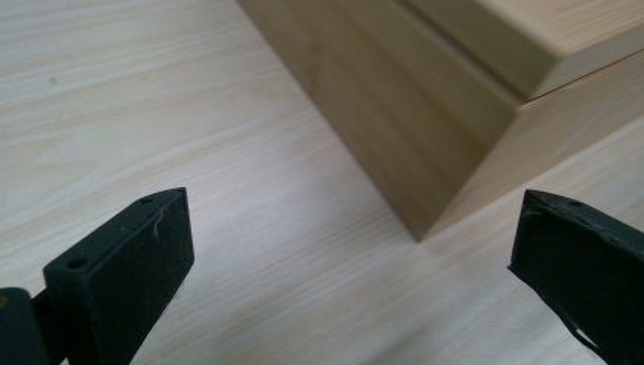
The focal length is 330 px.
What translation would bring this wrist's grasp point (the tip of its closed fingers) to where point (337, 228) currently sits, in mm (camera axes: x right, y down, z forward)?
(-3, 11, 20)

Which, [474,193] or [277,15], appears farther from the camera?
[277,15]

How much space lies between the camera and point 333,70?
140 mm

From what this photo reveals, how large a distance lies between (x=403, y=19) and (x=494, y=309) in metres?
0.10

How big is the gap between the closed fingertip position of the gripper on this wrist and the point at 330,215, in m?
0.03

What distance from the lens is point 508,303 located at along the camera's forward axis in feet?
0.40

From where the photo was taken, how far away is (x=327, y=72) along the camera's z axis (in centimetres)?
14.5

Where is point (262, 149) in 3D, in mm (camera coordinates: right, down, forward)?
(-28, -15, 153)

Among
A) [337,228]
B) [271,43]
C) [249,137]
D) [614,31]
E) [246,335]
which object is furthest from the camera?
[271,43]

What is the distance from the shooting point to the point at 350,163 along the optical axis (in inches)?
5.98

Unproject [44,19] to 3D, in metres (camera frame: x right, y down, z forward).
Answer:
(-0.168, -0.099, 0.199)

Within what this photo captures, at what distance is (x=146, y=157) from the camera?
148mm

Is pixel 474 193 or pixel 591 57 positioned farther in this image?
pixel 474 193

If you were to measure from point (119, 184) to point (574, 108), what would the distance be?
166 millimetres

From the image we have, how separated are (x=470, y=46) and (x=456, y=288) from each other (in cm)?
8.6

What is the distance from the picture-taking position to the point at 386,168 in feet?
0.43

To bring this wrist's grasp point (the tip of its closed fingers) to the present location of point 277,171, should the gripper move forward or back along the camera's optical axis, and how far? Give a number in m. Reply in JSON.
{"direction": "forward", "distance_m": 0.034}

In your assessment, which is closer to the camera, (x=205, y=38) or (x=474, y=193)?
(x=474, y=193)

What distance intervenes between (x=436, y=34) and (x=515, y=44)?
0.02 m

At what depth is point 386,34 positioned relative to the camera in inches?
3.98

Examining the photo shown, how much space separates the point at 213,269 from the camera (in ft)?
0.40

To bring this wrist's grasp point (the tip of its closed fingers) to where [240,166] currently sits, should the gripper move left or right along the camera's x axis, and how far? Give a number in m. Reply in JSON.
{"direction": "left", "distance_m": 0.046}

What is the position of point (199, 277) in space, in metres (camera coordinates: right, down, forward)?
(-0.045, 0.035, 0.120)

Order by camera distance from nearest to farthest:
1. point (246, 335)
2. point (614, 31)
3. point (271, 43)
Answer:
point (614, 31) < point (246, 335) < point (271, 43)

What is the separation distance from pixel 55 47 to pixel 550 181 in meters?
0.27

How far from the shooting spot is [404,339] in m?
0.11

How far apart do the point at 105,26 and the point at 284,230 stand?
176mm
